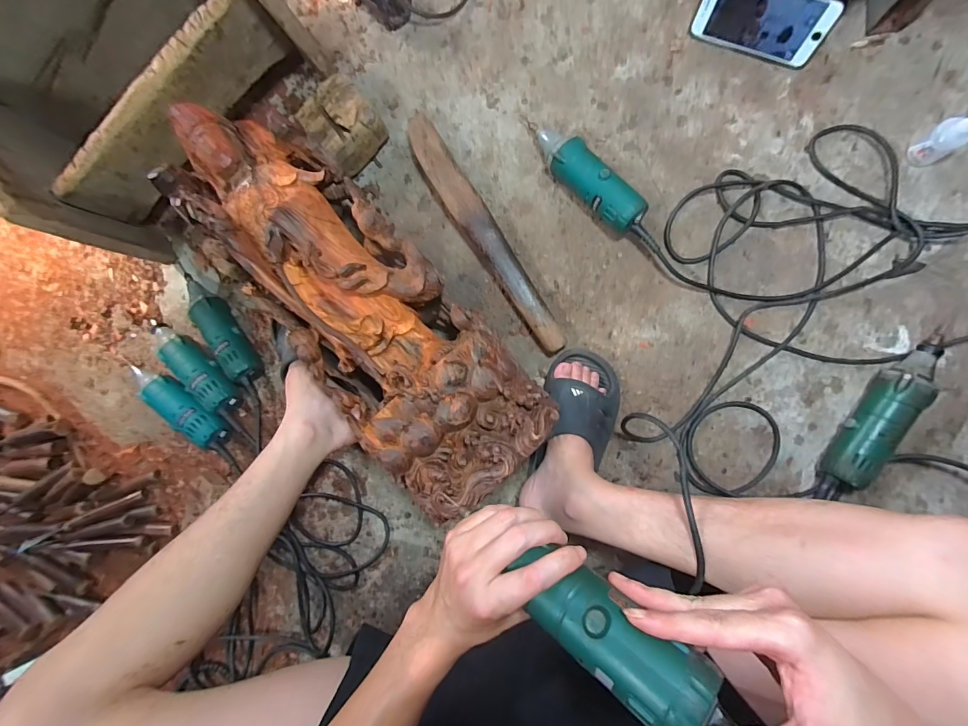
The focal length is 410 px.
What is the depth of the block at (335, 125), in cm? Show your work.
Edges: (312, 94), (374, 158)
Real size ≈ 13.6 cm
Size in pixels = √((374 - 312)² + (158 - 94)²) = 89 px
Distance from the camera = focal length · real size / size in pixels = 410 · 13.6 / 89 = 62.7 cm
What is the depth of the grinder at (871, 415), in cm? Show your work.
Edges: (940, 332), (816, 497)
Real size ≈ 25.9 cm
Size in pixels = √((940 - 816)² + (497 - 332)²) = 206 px
Distance from the camera = focal length · real size / size in pixels = 410 · 25.9 / 206 = 51.5 cm
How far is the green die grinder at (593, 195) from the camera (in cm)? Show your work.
Edges: (525, 120), (659, 249)
Real size ≈ 25.8 cm
Size in pixels = √((659 - 525)² + (249 - 120)²) = 186 px
Distance from the camera = focal length · real size / size in pixels = 410 · 25.8 / 186 = 56.9 cm
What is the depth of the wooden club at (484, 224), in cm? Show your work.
Edges: (408, 119), (561, 350)
Real size ≈ 40.7 cm
Size in pixels = √((561 - 408)² + (350 - 119)²) = 277 px
Distance from the camera = focal length · real size / size in pixels = 410 · 40.7 / 277 = 60.2 cm
